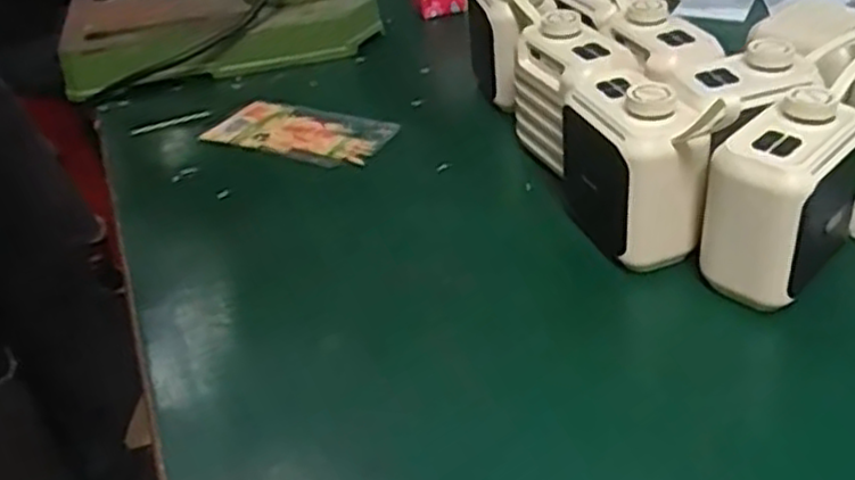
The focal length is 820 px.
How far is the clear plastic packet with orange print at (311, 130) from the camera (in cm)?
62.6
